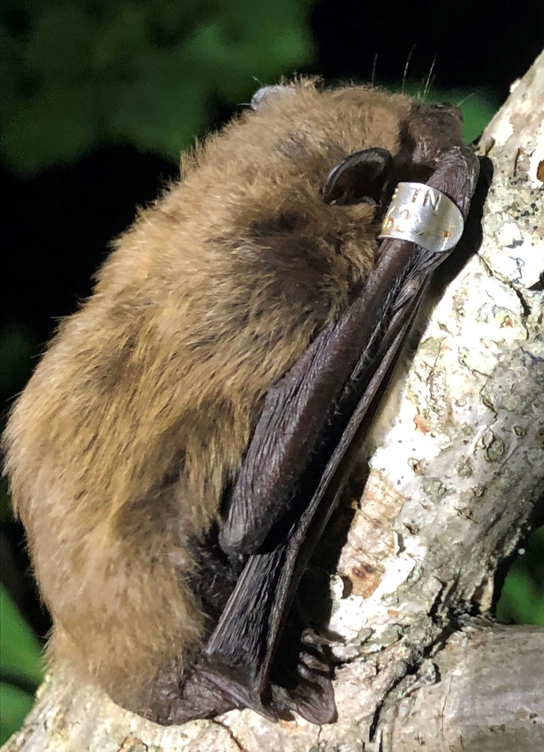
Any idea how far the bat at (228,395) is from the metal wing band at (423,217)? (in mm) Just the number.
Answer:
19
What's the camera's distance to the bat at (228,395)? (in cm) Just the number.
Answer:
7.0
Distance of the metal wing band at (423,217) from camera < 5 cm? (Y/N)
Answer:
N.
